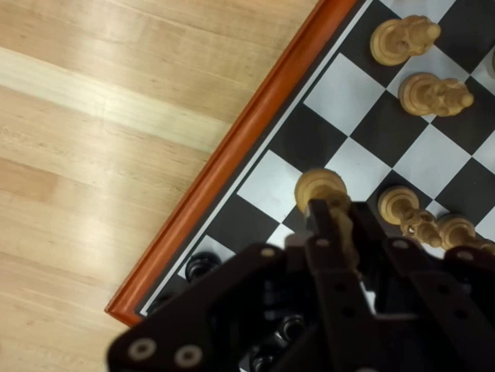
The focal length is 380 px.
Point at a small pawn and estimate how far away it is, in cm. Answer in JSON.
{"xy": [429, 94], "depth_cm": 21.2}
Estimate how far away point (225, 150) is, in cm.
27.0
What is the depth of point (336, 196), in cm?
18.5
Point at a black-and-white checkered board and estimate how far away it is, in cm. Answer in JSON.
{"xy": [465, 158], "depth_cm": 26.5}
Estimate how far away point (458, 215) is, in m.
0.27
